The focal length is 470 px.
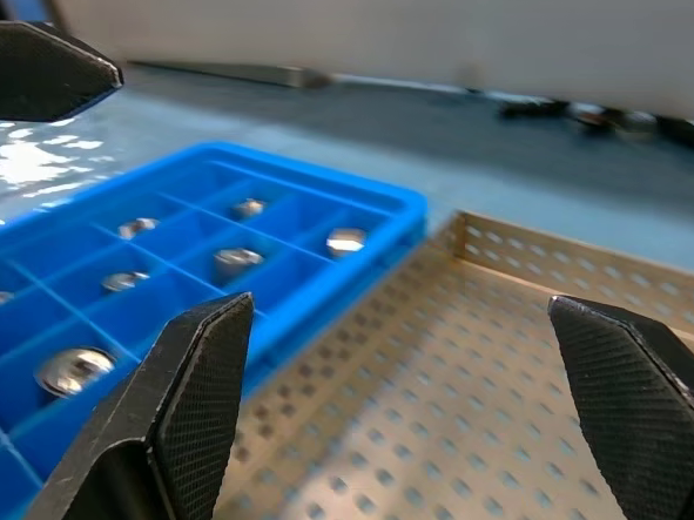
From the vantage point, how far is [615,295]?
26.9cm

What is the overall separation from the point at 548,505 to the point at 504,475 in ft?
0.064

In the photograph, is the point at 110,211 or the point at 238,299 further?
the point at 110,211

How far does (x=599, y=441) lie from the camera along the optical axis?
0.270ft

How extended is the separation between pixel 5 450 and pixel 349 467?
0.449 ft

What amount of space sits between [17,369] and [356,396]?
0.167m

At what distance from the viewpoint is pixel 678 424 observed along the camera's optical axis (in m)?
0.063

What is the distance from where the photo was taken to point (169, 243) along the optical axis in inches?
12.87

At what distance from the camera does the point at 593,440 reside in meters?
0.084

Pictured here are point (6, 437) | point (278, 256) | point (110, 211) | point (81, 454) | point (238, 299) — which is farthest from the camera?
point (110, 211)

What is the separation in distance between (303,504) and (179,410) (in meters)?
0.153

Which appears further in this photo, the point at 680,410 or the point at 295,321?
the point at 295,321

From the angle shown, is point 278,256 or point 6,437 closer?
point 6,437

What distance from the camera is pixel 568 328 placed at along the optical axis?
94 millimetres

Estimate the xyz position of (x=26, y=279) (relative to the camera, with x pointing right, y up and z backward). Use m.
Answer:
(-0.217, -0.014, -0.308)

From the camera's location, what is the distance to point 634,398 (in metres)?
0.072

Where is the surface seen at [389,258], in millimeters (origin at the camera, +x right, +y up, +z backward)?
(24, 0, -260)

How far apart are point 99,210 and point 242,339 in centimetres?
30.1

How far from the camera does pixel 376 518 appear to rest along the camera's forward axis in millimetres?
185

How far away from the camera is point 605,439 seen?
3.15 inches

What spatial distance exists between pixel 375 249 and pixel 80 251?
22.5 cm

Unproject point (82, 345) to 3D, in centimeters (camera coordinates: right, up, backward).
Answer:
(-13.7, -4.5, -23.6)

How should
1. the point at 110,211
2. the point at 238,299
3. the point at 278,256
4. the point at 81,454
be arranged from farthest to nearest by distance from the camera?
1. the point at 110,211
2. the point at 278,256
3. the point at 238,299
4. the point at 81,454
